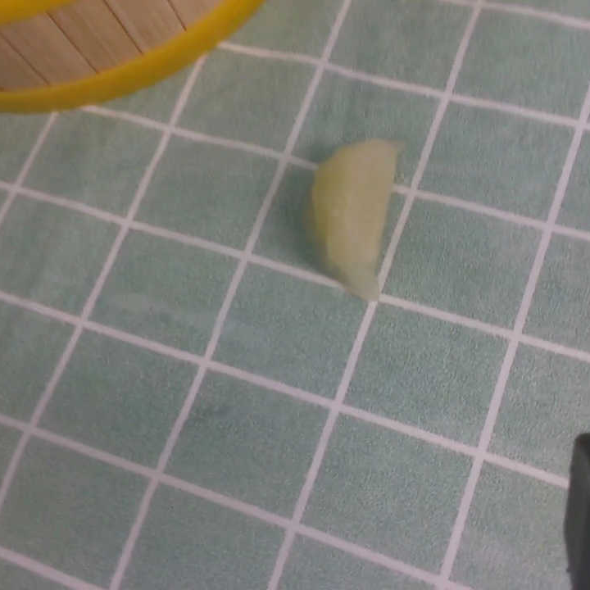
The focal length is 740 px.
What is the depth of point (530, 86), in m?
0.27
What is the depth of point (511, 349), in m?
0.24
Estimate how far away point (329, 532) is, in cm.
23.2
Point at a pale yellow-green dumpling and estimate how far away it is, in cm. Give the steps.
Position in the image: (358, 173)
Edge pixels: (339, 281), (361, 141)
Size in pixels = √((361 - 339)² + (281 - 141)²) = 142 px
Real size ≈ 4.7 cm
Distance from the camera = focal length · real size / size in pixels = 740 · 4.7 / 142 = 24.5 cm
